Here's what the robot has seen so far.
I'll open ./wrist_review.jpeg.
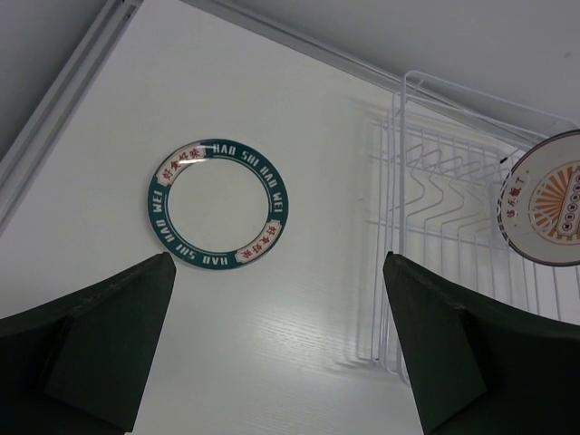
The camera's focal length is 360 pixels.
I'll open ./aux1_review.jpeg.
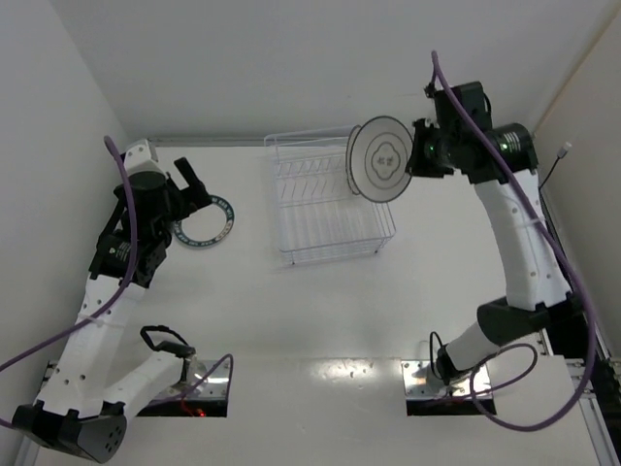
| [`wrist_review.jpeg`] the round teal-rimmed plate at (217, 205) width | 18.2 cm. |
